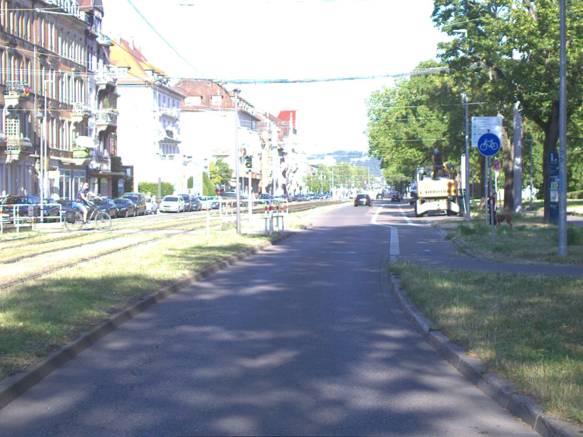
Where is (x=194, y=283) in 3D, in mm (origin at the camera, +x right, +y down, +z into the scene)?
(-1561, 1048, 20120)

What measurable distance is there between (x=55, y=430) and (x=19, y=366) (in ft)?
6.02

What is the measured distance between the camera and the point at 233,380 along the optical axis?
10.7m

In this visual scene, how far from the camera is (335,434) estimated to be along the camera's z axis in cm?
825

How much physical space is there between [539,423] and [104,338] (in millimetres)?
5656

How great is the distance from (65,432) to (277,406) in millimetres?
1753

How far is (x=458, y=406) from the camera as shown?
935 centimetres

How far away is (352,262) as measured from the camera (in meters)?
27.5

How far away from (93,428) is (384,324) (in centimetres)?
722

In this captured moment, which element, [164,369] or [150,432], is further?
[164,369]

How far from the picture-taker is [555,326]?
43.7ft

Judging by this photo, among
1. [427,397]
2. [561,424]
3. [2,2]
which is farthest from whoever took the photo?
[2,2]

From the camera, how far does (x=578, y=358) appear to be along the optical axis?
10730 millimetres

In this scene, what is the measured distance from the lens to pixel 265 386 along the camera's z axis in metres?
10.1

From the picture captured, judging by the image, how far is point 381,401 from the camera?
9.52 m

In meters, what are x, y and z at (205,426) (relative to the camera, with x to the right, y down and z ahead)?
(-0.59, 1.41, 8.50)

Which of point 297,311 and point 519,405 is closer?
point 519,405

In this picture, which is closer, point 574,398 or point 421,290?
point 574,398

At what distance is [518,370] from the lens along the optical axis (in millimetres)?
10066

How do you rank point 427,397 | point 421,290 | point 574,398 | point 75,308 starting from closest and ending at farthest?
point 574,398
point 427,397
point 75,308
point 421,290

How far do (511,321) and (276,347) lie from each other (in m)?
2.68

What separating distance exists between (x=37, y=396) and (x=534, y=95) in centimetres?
4188

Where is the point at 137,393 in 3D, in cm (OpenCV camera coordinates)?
(-121, 136, 977)
